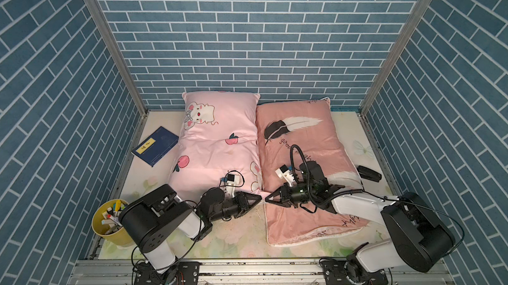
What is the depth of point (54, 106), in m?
0.676
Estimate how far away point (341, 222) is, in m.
0.856
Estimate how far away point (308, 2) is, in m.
0.851
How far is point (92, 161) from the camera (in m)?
0.855
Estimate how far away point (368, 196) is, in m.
0.565
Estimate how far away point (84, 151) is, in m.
0.811
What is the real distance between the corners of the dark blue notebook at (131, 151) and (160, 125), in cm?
17.5
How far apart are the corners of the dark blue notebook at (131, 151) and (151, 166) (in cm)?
13.4
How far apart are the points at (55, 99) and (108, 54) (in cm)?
35.9
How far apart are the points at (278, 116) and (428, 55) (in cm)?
61.1
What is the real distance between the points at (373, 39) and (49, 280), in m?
1.403
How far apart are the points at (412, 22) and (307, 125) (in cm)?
56.0
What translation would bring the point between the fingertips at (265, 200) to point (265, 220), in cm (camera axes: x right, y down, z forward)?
0.2, 8.5, 3.1
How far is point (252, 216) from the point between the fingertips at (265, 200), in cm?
10.5
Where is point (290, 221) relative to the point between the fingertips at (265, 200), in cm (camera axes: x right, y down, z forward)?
9.1, 8.6, 1.7
